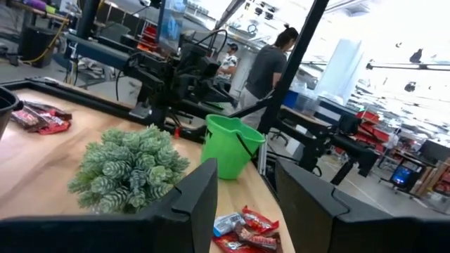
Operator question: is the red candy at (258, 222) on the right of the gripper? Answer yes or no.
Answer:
Yes
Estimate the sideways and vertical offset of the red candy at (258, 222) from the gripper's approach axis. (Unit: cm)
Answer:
5.0 centimetres to the right; 26.6 centimetres down
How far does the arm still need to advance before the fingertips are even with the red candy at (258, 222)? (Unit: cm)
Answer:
25.6 centimetres
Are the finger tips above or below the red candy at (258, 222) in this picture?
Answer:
Above
